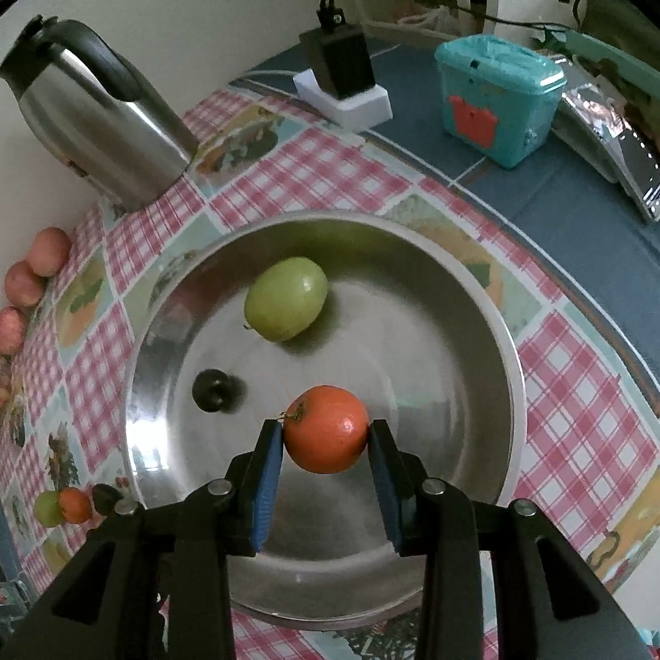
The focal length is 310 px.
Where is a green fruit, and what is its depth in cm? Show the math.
Position in the image: (287, 306)
Opposite edges: (255, 329), (319, 266)
Span in pixels = √((319 − 255)² + (329 − 266)²) = 90 px
True span ≈ 5.0 cm
Depth = focal length × true span ÷ span in pixels = 310 × 5.0 ÷ 90 = 17.2 cm
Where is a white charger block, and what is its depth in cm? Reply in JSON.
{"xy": [351, 103], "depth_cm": 20.2}
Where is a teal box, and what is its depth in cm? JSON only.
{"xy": [496, 107], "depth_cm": 13.3}
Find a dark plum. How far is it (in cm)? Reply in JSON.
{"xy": [210, 390], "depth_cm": 17.9}
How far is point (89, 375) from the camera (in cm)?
24.8
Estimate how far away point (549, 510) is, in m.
0.121
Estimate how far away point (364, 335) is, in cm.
18.0
